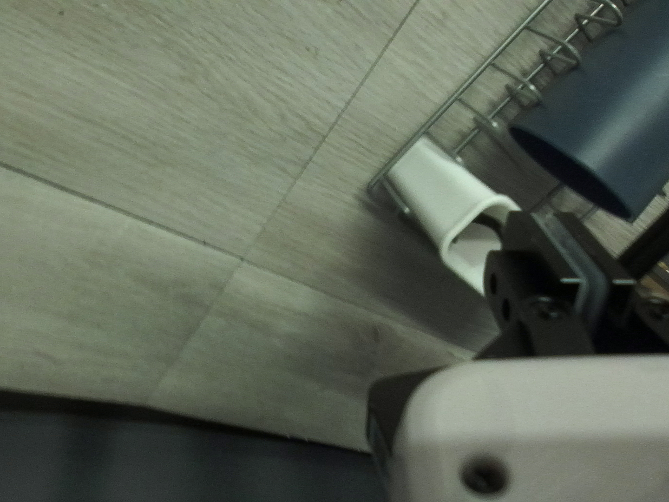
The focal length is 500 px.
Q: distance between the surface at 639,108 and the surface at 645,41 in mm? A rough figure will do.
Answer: Around 35 mm.
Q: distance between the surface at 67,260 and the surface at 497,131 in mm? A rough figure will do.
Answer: Around 285 mm.
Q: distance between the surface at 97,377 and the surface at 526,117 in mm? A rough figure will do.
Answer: Around 335 mm.
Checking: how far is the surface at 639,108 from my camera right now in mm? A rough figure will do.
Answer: Around 242 mm.
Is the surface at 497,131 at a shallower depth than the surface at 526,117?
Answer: No.
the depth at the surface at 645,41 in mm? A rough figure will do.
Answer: Around 245 mm.
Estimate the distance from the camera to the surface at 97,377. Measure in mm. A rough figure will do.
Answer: Around 366 mm.
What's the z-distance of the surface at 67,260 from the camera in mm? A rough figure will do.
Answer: Around 309 mm.
